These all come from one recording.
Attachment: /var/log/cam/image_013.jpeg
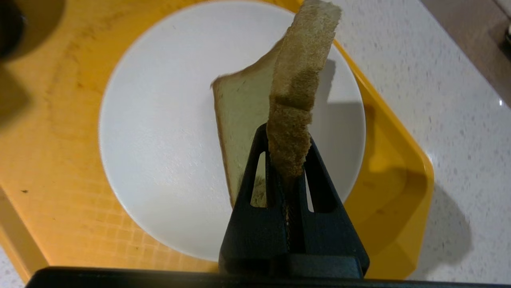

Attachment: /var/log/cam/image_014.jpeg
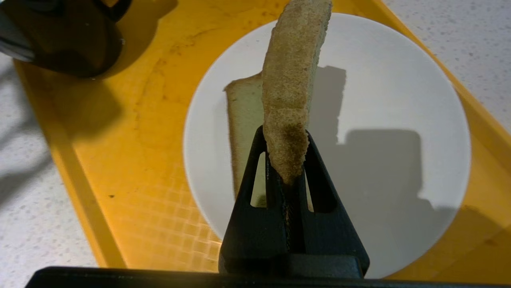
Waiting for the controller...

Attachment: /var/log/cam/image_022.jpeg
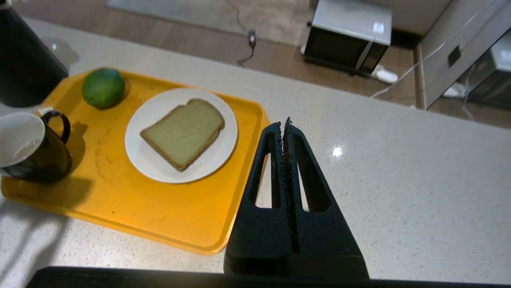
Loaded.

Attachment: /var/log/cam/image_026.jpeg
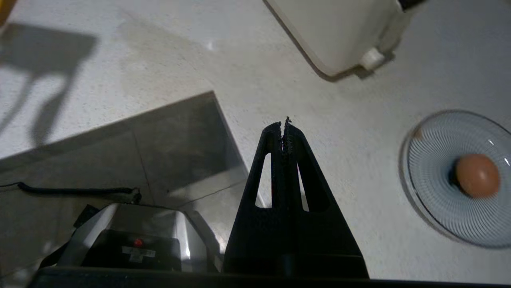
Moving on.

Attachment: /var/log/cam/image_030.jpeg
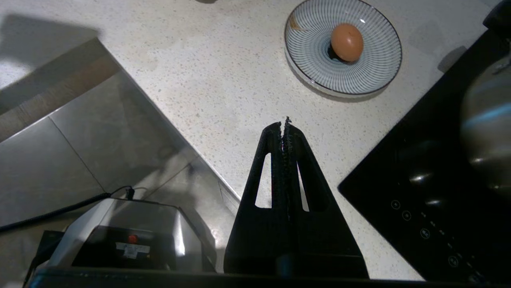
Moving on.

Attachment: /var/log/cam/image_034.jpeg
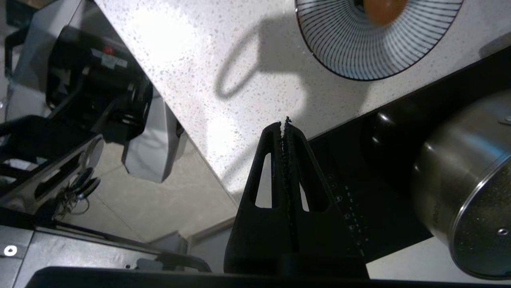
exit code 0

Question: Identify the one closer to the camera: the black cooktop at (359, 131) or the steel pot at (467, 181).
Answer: the steel pot

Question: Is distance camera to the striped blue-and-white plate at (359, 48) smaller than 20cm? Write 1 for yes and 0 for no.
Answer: 0

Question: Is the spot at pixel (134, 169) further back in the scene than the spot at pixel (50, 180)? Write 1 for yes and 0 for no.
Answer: 1

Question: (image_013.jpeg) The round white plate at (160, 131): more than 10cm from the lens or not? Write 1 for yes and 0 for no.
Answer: 1

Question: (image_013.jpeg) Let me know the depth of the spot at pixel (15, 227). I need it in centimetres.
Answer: approximately 19.6cm

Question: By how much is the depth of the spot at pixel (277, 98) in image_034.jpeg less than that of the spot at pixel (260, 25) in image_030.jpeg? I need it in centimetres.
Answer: 7.5cm

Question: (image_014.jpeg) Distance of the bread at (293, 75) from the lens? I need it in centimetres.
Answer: approximately 7.5cm

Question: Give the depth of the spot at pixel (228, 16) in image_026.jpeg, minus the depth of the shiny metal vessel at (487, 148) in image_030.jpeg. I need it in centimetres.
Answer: 11.7cm

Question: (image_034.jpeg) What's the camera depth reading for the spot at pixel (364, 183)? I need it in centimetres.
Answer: approximately 40.0cm

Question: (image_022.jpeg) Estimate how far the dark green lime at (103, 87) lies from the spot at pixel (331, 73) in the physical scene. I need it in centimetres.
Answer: approximately 159.7cm

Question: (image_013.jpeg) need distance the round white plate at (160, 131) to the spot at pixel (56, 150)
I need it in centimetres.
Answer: approximately 8.9cm

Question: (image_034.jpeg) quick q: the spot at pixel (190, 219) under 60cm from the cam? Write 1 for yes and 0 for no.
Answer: 0

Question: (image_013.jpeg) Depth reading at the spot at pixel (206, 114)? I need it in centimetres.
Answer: approximately 20.0cm

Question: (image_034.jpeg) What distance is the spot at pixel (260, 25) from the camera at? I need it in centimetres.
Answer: approximately 28.1cm

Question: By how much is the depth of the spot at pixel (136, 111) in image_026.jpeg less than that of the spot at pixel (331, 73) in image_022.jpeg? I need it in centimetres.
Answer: 143.1cm

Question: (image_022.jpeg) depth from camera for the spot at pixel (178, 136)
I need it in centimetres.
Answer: approximately 46.4cm

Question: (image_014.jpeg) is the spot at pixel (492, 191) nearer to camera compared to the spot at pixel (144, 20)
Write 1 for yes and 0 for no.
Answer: 1

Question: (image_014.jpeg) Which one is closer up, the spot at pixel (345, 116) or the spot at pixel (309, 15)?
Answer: the spot at pixel (309, 15)

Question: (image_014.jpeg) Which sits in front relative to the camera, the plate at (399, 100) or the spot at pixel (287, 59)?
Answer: the spot at pixel (287, 59)

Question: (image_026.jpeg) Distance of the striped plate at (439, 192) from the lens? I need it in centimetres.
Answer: approximately 32.9cm

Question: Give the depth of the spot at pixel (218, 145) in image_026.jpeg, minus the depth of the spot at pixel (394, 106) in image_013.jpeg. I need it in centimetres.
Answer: 13.9cm

